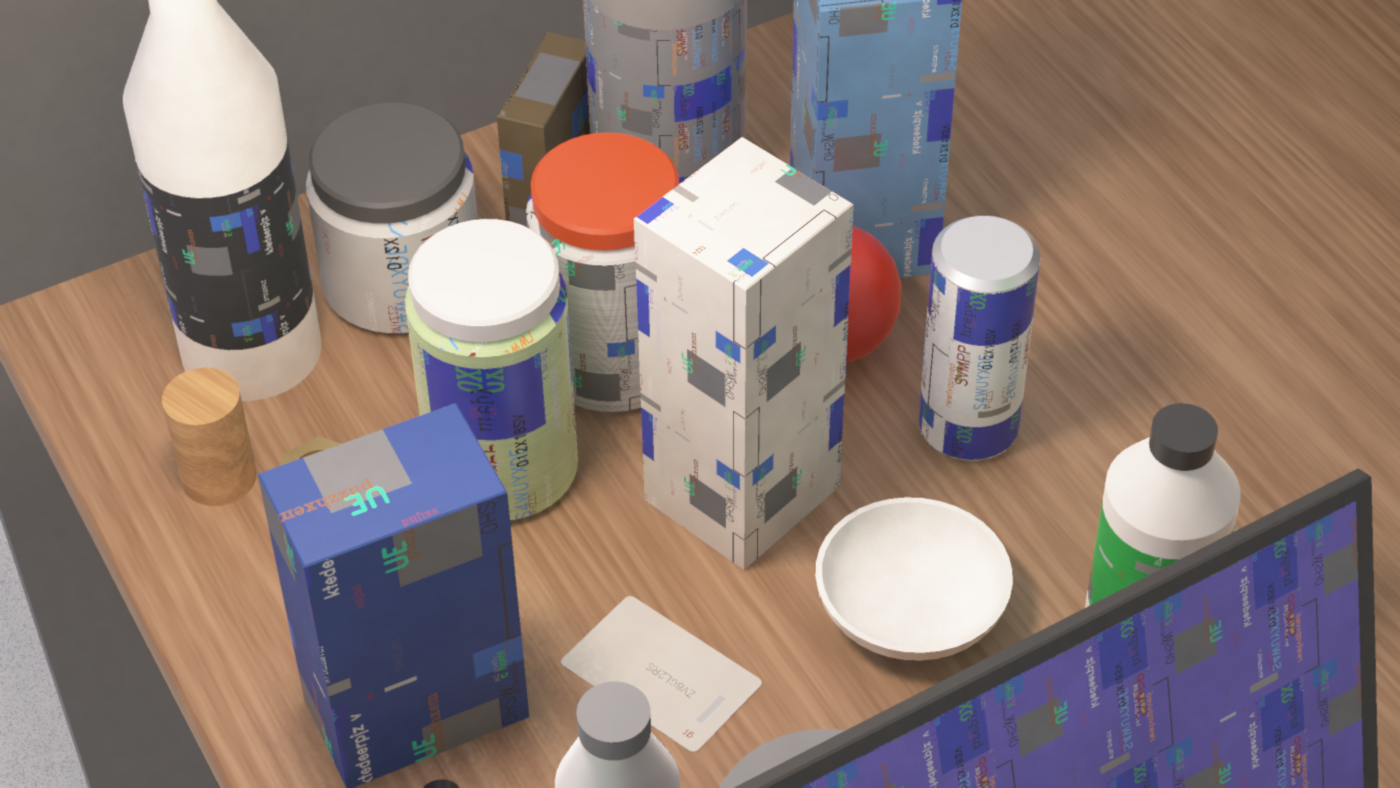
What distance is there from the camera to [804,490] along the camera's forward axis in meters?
1.324

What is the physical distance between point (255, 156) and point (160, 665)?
258mm

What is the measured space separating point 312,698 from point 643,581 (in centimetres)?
18.1

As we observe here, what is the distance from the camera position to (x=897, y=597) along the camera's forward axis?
1301 mm

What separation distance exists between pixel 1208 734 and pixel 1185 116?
555mm

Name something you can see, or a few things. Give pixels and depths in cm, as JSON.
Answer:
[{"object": "box", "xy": [742, 348], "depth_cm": 119.8}, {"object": "jar", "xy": [383, 204], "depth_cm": 135.8}]

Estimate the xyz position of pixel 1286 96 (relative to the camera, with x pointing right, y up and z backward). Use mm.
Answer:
(350, 177, -1556)

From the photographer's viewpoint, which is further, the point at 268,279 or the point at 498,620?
the point at 268,279

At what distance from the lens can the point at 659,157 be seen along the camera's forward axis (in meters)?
1.325

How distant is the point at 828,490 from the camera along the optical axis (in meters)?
1.346

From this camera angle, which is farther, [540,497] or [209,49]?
[540,497]

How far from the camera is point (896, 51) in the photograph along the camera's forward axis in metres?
1.332

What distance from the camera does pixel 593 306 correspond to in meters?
1.324

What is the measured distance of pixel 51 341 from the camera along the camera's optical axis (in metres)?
1.430

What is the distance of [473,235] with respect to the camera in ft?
4.164

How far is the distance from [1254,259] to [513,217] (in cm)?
41.7

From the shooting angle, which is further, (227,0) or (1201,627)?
(227,0)

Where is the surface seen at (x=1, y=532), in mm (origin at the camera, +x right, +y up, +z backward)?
(-619, -123, -2312)
